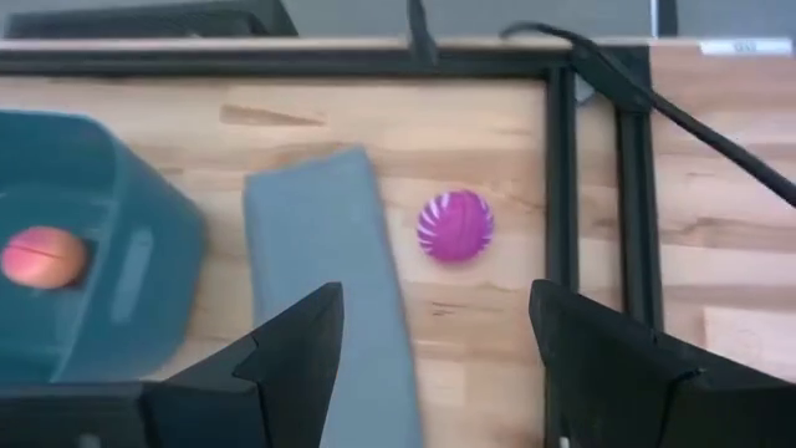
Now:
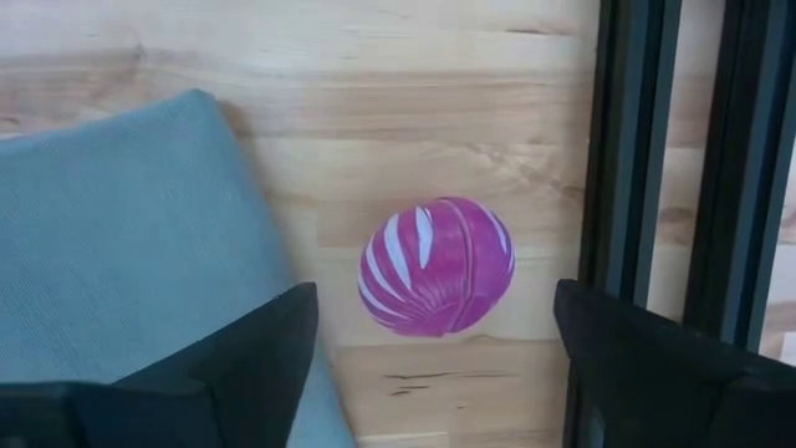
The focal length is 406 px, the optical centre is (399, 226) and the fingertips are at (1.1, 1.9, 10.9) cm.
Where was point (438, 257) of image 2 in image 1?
[449, 208]
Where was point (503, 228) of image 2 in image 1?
[485, 201]
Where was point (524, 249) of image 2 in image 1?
[509, 236]
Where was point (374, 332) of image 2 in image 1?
[425, 272]
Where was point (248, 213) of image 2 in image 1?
[373, 198]
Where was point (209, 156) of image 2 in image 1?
[360, 173]
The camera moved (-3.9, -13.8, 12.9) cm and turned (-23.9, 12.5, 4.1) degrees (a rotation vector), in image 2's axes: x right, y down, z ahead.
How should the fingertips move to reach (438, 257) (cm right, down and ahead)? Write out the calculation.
In image 1: (449, 208)
Lens distortion: small
With the camera's turn undone = (449, 208) rotated by (23.9, -12.5, -4.1) degrees = (351, 23)
Parallax in y = 23 - 257 = -234 px
Pixels from centre = 23 - 226 = -203 px
Depth = (focal length * move down - pixels from centre * move ahead) / parallax = (406 * (-13.8) - (-203) * 12.9) / (-234) = (-5602.8 - (-2618.7)) / (-234) = -2984.1 / (-234) = 12.8 cm
Right of the camera = (x - centre x) * depth / focal length = (438 - 399) * 12.8 / 406 = 1.2 cm
Down from the camera = (y - centre y) * depth / focal length = (257 - 226) * 12.8 / 406 = 1.0 cm
From the fingertips = (right, down, depth) - fingertips = (1.2, 1.0, 12.8) - (1.1, 1.9, 10.9) = (0.1, -0.9, 1.9) cm
Between the fingers? no
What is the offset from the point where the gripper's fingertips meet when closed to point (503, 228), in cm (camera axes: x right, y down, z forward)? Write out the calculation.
In image 1: (485, 201)
Lens distortion: small
With the camera's turn undone = (485, 201) rotated by (23.9, -12.5, -4.1) degrees = (390, 14)
Parallax in y = 14 - 228 = -214 px
Pixels from centre = 14 - 226 = -212 px
Depth = (focal length * move down - pixels from centre * move ahead) / parallax = (406 * (-13.8) - (-212) * 12.9) / (-214) = (-5602.8 - (-2734.8)) / (-214) = -2868 / (-214) = 13.4 cm
Right of the camera = (x - centre x) * depth / focal length = (503 - 399) * 13.4 / 406 = 3.4 cm
Down from the camera = (y - centre y) * depth / focal length = (228 - 226) * 13.4 / 406 = 0.1 cm
From the fingertips = (right, down, depth) - fingertips = (3.4, 0.1, 13.4) - (1.1, 1.9, 10.9) = (2.3, -1.8, 2.5) cm
Between the fingers? no
